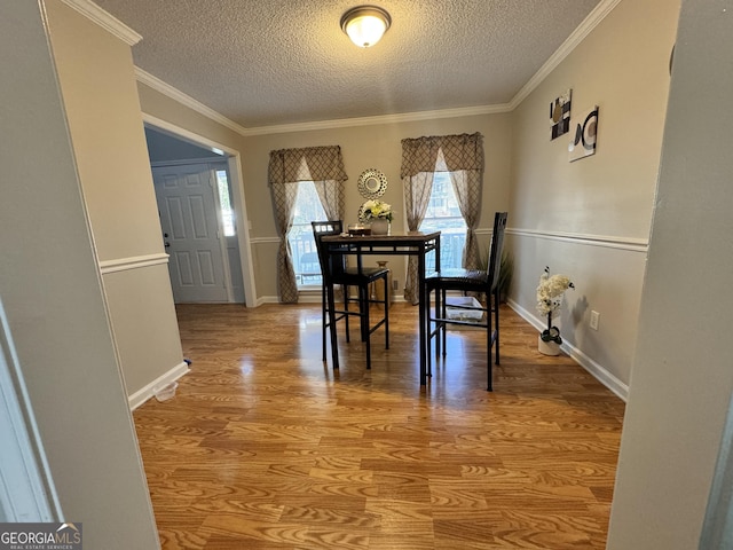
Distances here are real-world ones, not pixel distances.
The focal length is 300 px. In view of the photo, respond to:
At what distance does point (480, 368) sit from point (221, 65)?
311cm

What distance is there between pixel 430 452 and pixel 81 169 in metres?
2.36

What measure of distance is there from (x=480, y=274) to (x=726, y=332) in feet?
5.38

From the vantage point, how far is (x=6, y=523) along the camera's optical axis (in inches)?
15.8

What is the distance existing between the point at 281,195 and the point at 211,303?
1.93 meters

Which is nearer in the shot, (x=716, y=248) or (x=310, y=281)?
(x=716, y=248)

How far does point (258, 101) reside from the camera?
3.12m

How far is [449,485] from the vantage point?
1235 millimetres

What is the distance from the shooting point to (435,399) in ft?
5.96

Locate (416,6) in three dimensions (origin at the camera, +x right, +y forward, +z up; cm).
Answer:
(30, 182, 164)

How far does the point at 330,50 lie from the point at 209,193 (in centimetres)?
272

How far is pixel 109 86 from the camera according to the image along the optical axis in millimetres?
1830

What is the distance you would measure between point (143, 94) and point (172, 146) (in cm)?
181

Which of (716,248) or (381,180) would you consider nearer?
(716,248)

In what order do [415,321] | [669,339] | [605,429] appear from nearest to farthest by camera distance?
[669,339] → [605,429] → [415,321]

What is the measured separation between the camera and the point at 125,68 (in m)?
1.95

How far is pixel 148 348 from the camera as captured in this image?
2.05 m

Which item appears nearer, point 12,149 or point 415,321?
point 12,149

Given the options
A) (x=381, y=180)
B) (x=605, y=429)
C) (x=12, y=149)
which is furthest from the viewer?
(x=381, y=180)

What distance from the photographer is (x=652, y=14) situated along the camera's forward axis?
1.50m

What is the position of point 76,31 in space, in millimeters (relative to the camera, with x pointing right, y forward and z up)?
(-1599, 1642, 1341)

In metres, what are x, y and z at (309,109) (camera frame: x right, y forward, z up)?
(-0.65, 3.41, 1.89)

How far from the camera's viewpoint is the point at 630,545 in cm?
64
